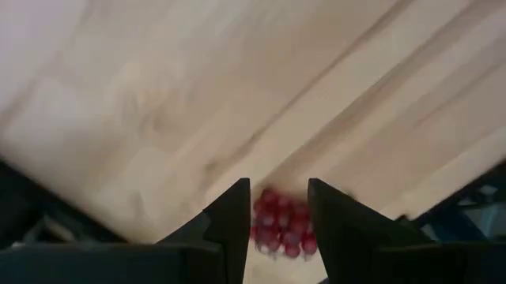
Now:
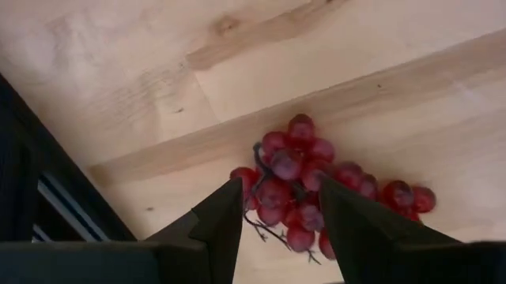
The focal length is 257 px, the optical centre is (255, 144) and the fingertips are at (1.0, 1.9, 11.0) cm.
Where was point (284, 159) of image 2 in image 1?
[265, 217]
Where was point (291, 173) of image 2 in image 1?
[271, 222]
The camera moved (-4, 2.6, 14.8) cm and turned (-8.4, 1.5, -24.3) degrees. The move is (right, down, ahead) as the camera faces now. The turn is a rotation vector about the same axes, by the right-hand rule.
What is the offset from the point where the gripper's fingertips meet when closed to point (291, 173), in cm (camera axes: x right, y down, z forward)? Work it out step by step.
Match in image 1: (271, 222)
Lens distortion: small
With the camera's turn undone = (271, 222) rotated by (8.4, -1.5, 24.3) degrees = (239, 182)
Disparity in x = 239 - 291 = -52 px
Pixels from centre = 239 - 255 = -16 px
Depth = (focal length * move right - pixels from centre * move ahead) / disparity = (257 * (-4) - (-16) * 14.8) / (-52) = (-1028 - (-236.8)) / (-52) = -791.2 / (-52) = 15.2 cm
Right of the camera = (x - centre x) * depth / focal length = (291 - 255) * 15.2 / 257 = 2.1 cm
Down from the camera = (y - centre y) * depth / focal length = (173 - 144) * 15.2 / 257 = 1.7 cm
From the fingertips = (right, down, depth) - fingertips = (2.1, 1.7, 15.2) - (1.0, 1.9, 11.0) = (1.1, -0.2, 4.2) cm
Is that point where the fingertips would close? no
